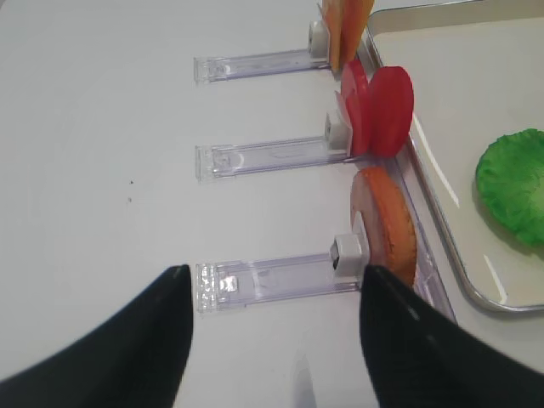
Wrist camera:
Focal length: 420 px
Prompt: offset fingertips→the tray @ column 471, row 55, gripper frame, all three axes
(Unit: centimetres)
Response: 22.2cm to the right, 3.4cm up and 37.9cm forward to get there.

Prompt: offset fingertips→the red tomato slice @ column 389, row 88, gripper frame, all three axes
(Unit: centimetres)
Response: 9.7cm to the right, 1.9cm up and 24.3cm forward to get there.

